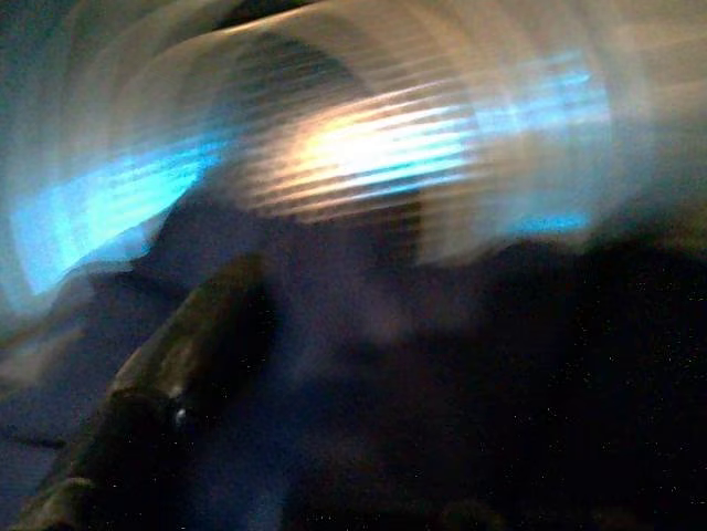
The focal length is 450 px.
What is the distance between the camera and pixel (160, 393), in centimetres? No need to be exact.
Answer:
6 centimetres.
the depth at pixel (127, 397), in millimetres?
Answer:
Approximately 63 millimetres.
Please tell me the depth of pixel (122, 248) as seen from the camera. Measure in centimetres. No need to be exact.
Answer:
16 centimetres.
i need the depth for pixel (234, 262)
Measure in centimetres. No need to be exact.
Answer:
Depth: 9 centimetres.
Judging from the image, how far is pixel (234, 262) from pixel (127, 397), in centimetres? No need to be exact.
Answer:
Just about 4 centimetres.
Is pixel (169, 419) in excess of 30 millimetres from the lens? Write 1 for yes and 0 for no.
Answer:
1
